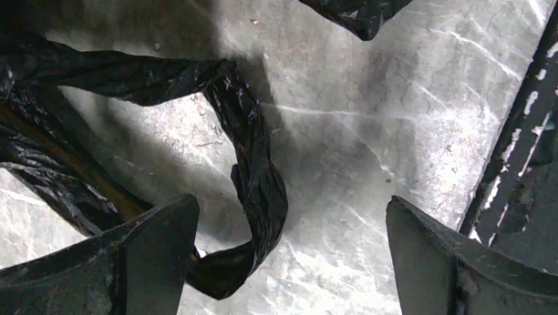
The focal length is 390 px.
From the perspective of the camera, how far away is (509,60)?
14.4 centimetres

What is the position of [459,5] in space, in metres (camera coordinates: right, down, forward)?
(0.068, -0.057, 0.143)

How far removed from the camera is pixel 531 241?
160 mm

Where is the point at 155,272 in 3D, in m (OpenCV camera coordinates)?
(-0.034, 0.032, 0.111)

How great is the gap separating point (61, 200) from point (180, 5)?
3.57 inches

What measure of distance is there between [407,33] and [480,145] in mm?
55

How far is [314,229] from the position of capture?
0.180 metres

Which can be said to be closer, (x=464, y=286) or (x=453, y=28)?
(x=464, y=286)

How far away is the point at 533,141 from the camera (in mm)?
149

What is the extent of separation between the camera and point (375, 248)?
0.177m

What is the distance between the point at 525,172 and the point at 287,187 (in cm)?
10.0

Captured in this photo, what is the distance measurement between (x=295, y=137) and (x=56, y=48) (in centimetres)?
9.6

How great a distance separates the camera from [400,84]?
0.509ft

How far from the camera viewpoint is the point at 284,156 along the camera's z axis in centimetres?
17.3

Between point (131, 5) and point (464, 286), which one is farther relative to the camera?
point (131, 5)

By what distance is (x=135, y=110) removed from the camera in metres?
0.182

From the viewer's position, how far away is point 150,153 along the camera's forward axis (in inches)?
7.32

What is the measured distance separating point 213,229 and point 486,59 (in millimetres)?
140

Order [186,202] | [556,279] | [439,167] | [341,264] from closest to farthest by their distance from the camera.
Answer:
[556,279]
[186,202]
[439,167]
[341,264]

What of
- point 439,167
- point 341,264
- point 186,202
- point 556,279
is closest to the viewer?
point 556,279

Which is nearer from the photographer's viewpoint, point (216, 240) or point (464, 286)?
point (464, 286)

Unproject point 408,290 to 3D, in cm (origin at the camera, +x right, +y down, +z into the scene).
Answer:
(3.8, 3.9, 11.4)
